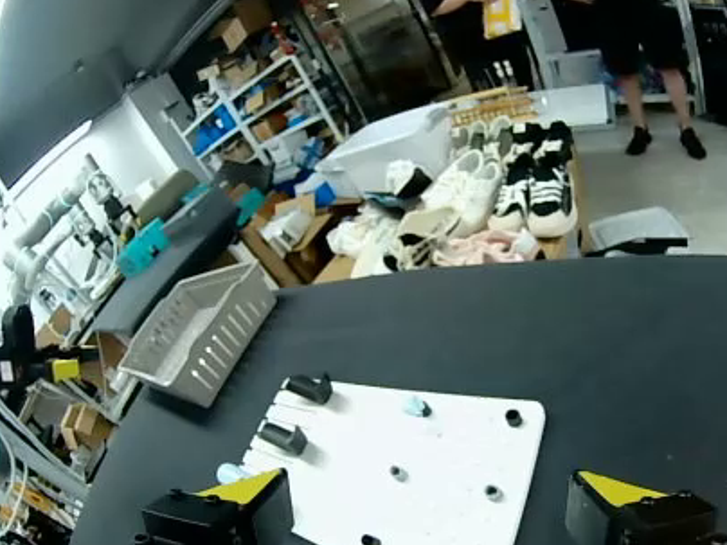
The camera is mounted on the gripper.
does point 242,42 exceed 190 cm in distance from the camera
Yes
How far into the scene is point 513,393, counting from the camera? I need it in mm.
281 mm
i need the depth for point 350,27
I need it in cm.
328.0 cm
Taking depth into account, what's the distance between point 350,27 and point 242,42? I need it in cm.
105.5 cm
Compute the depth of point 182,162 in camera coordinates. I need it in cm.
455.7 cm
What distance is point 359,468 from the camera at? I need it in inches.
11.5 in
